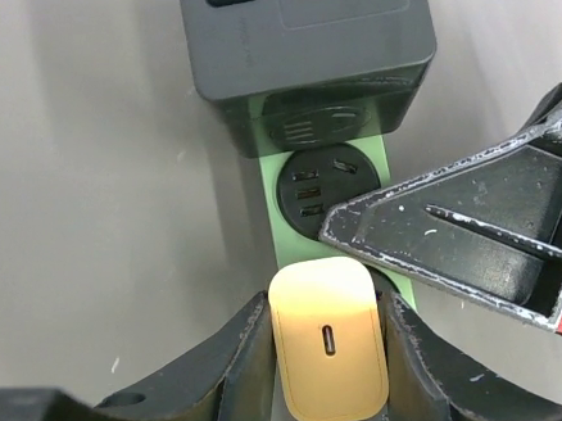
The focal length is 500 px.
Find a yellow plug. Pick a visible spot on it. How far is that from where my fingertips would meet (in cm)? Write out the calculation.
Where the fingertips would meet: at (329, 305), depth: about 14.9 cm
Yellow plug: at (323, 298), depth: about 13.0 cm
Ahead = object depth - fingertip depth = 13.0 - 14.9 = -1.9 cm
Right of the fingertips: about -0.1 cm
Down from the fingertips: about -0.4 cm
Straight-line distance = sqrt(ahead^2 + right^2 + down^2) = sqrt((-1.9)^2 + (-0.1)^2 + (-0.4)^2) = 1.9 cm
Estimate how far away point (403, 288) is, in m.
0.193
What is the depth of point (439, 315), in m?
0.247
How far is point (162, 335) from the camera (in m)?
0.182
